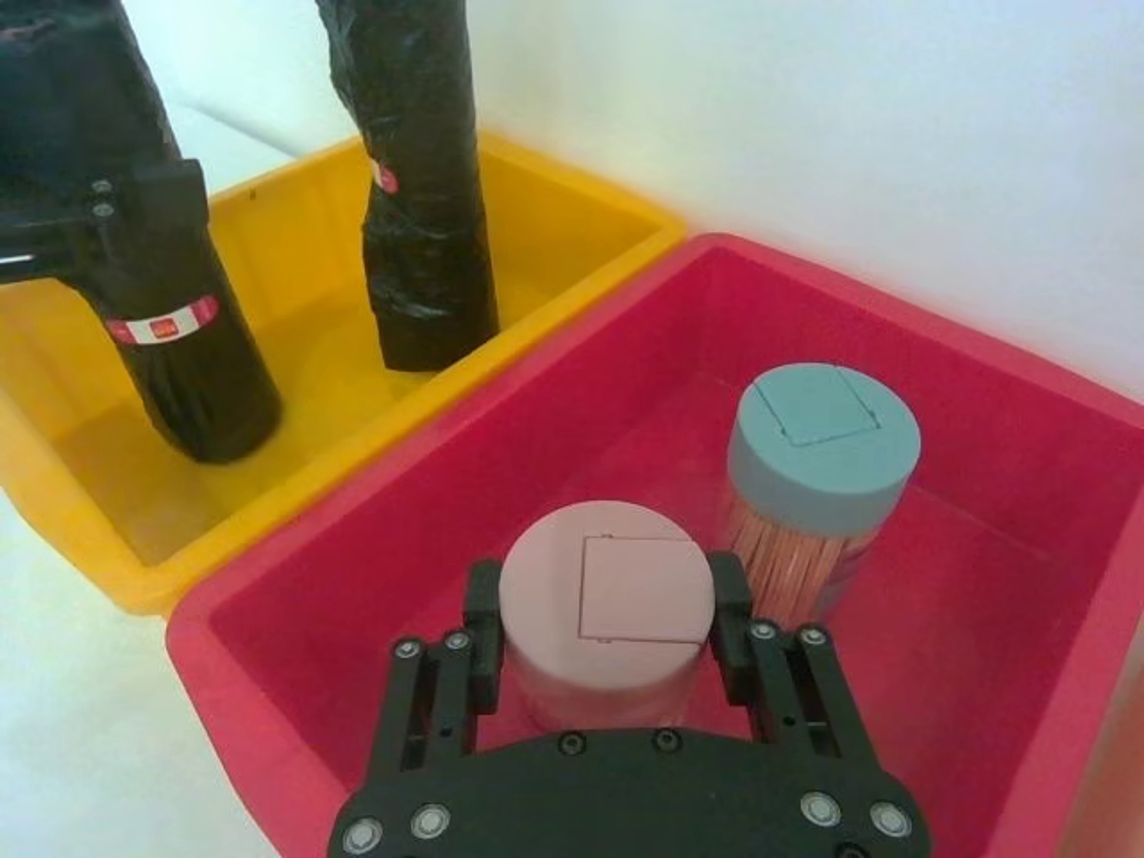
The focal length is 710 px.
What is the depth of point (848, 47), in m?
0.230
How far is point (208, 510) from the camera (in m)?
0.267
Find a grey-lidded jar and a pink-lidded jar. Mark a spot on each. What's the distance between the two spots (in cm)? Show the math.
Grey-lidded jar: pixel (823, 438), depth ~ 18.7 cm
Pink-lidded jar: pixel (599, 592), depth ~ 15.3 cm
Difference in the image plane ~ 6.9 cm
Depth difference = 18.7 - 15.3 = 3.4 cm
Distance = sqrt(difference in the image plane**2 + depth difference**2) = sqrt(6.9**2 + 3.4**2) = 7.7 cm
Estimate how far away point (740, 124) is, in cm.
27.1
